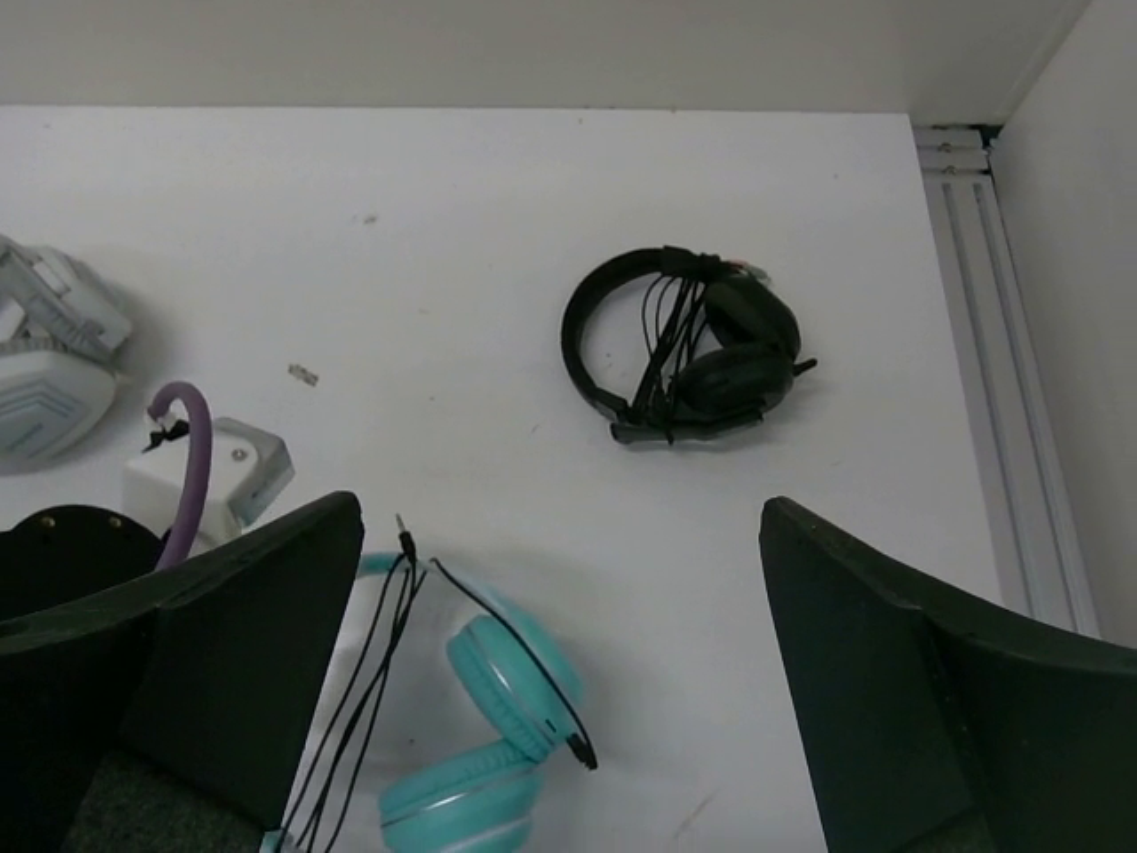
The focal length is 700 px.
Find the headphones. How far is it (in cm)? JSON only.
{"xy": [693, 395], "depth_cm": 51.5}
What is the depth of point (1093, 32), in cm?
57.3
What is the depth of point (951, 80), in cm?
65.5
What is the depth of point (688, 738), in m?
0.47
